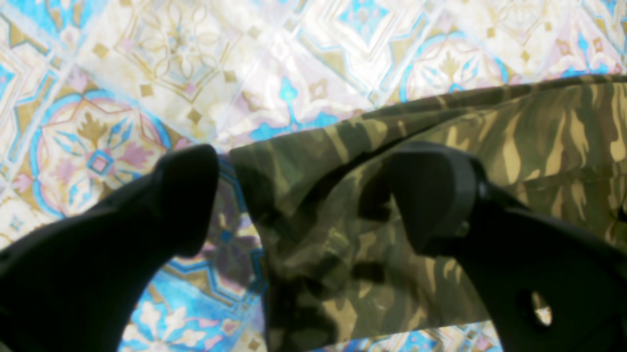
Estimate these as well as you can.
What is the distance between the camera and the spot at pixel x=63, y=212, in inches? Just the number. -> 6.3
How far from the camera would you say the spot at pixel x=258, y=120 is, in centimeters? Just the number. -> 17.5
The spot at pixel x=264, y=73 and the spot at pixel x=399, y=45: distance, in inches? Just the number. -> 3.8
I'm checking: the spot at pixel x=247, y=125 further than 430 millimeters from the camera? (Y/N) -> N
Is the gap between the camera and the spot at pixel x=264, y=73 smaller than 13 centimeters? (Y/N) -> N
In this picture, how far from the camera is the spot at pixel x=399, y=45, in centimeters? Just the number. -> 18.4
